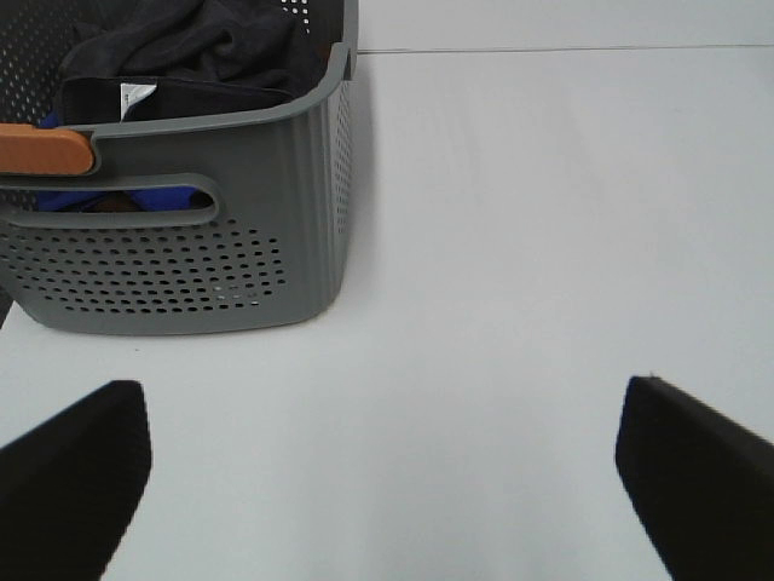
- The dark towel at (x=200, y=49) within 100 cm of the fingers' ends? Yes or no?
- Yes.
- Tell me whether the grey perforated basket at (x=242, y=247) sits left of the fingers. Yes or no?
- Yes.
- Across and up/down, how far is the orange handle at (x=44, y=150) from where the TCP is pointing (cm)?
- Left by 16.0 cm / up by 2.1 cm.
